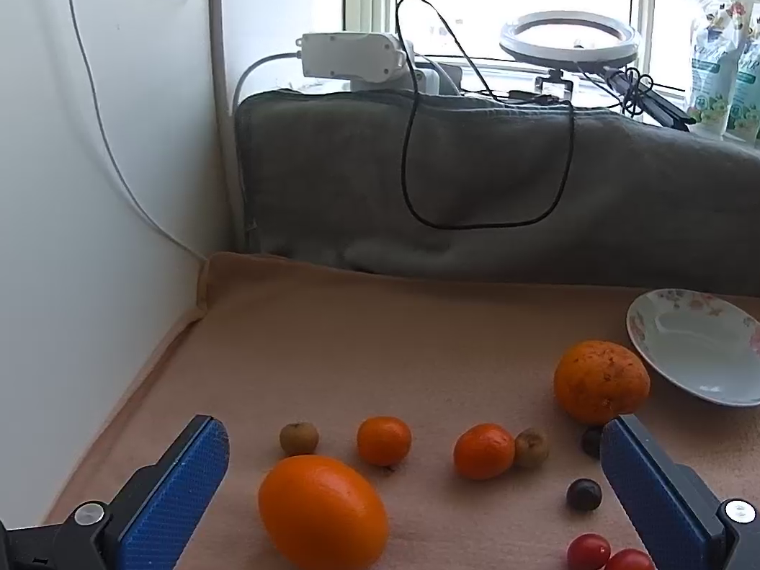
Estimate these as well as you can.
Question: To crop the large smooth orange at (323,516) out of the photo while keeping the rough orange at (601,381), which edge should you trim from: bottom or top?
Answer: bottom

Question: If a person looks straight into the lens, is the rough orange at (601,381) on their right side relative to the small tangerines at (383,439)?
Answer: no

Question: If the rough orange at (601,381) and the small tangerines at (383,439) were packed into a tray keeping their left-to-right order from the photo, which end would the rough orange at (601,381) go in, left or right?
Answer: right

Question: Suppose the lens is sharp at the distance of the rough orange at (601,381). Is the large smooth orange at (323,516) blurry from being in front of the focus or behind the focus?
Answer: in front of the focus

